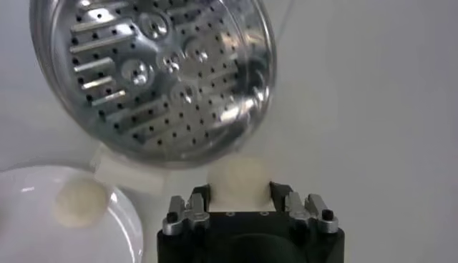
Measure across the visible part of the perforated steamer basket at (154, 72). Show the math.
Actual size ≈ 28.3 cm
Edge pixels: (48, 84), (274, 84)
Size in pixels = 274 - 48 = 226 px
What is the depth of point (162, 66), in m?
0.344
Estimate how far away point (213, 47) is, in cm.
38.5
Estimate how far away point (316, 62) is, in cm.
55.5
